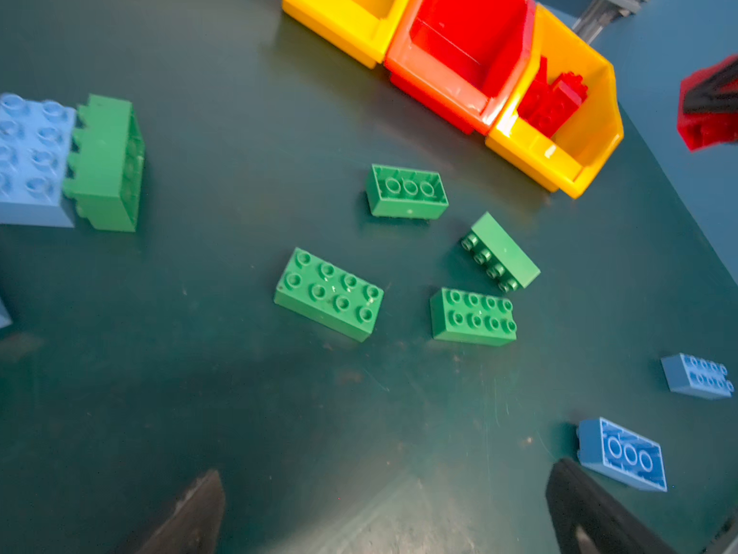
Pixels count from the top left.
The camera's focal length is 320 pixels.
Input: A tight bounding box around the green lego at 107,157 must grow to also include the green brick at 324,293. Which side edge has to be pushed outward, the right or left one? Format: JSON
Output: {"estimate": "right"}
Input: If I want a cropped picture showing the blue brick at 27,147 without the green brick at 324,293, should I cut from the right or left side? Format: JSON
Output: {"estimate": "right"}
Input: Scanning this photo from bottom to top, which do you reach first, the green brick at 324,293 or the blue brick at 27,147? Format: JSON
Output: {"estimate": "the green brick"}
